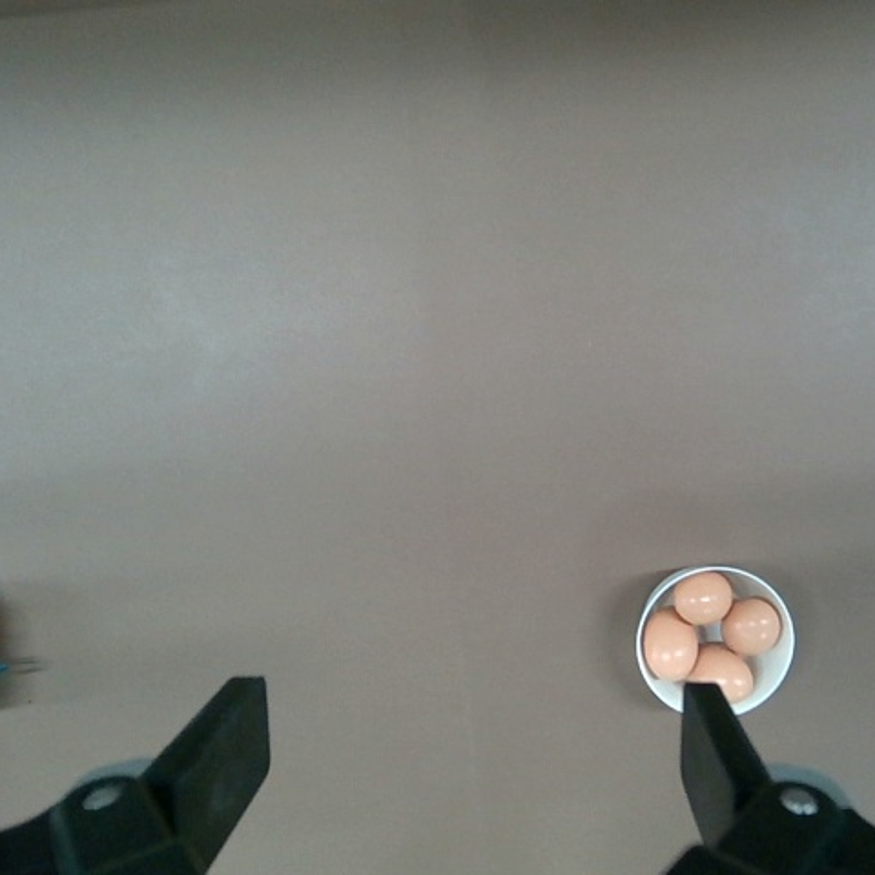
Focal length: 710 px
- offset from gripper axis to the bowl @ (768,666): right: 8 inches, then down: 6 inches
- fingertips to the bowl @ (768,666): 17 inches
